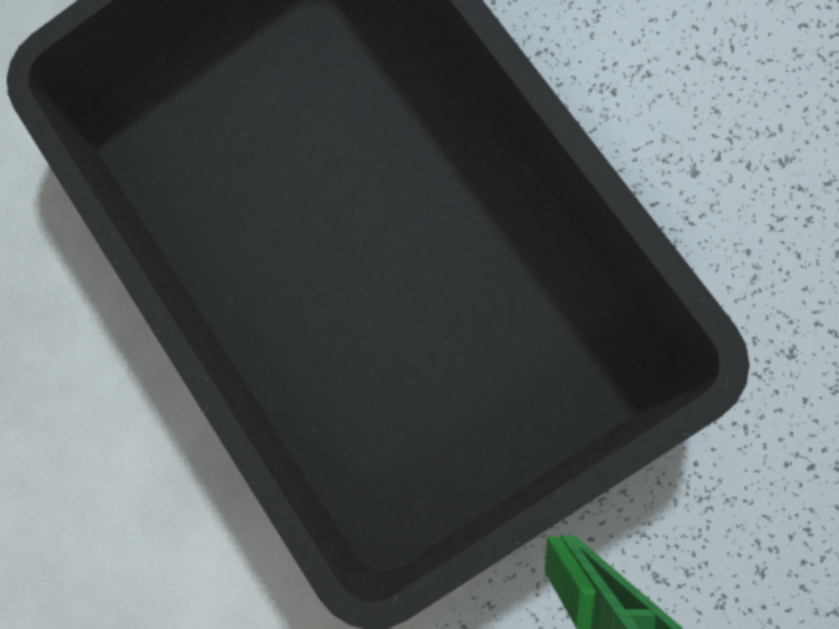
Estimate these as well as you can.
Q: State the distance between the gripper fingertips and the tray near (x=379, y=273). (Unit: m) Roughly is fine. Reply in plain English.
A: 0.17 meters.
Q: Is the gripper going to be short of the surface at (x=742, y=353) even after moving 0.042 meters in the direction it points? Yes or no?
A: Yes
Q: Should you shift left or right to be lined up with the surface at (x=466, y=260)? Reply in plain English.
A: Right, I think.
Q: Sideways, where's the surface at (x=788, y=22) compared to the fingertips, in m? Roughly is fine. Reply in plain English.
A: Around 0.17 meters right.
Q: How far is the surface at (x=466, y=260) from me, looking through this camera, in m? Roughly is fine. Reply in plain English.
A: Around 0.29 meters.
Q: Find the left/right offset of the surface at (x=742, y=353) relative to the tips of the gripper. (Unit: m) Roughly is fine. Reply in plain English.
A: Something like 0.13 meters right.
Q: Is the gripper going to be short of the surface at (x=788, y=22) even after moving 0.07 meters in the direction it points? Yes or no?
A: Yes
